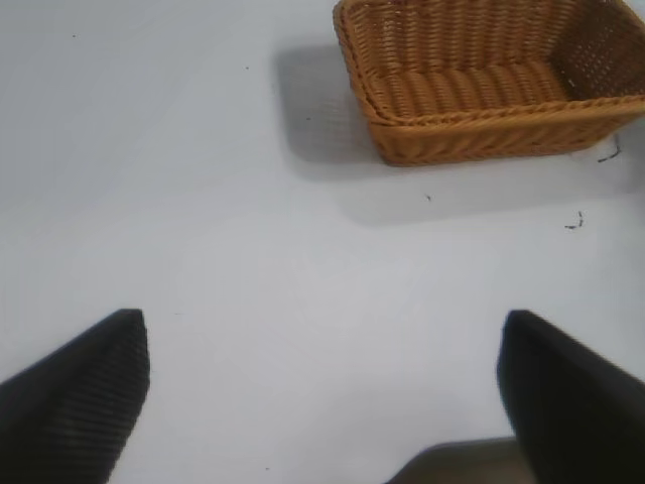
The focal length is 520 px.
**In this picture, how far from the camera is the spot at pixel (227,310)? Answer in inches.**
14 inches

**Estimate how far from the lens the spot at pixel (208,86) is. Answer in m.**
0.50 meters

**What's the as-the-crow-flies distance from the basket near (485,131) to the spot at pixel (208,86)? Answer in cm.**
26 centimeters

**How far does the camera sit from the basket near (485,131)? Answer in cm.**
38 centimeters

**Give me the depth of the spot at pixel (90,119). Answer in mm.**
464 millimeters

